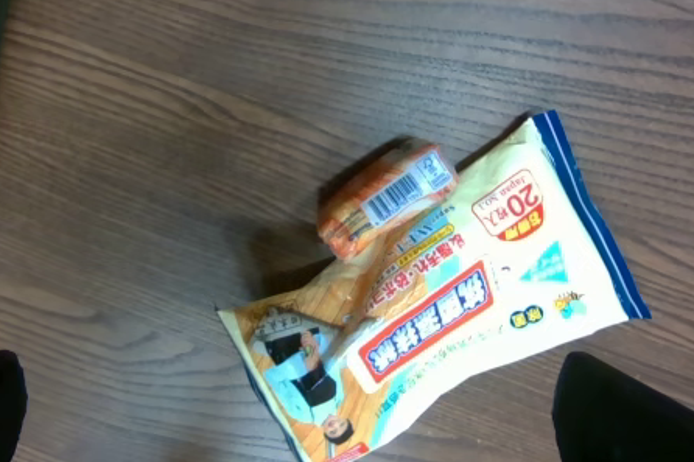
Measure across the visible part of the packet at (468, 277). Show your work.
True size ≈ 21.9 cm
Endpoints: (252, 386), (597, 213)
Apparent size = sqrt((597 - 252)^2 + (386 - 213)^2) = 386 px
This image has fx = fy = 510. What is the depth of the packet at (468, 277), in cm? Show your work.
Depth = focal length * true size / apparent size = 510 * 21.9 / 386 = 28.9 cm
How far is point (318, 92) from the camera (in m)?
0.297
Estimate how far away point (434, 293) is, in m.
0.274
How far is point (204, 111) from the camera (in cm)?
30.4
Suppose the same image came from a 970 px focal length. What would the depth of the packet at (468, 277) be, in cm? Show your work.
Depth = focal length * true size / apparent size = 970 * 21.9 / 386 = 55.0 cm
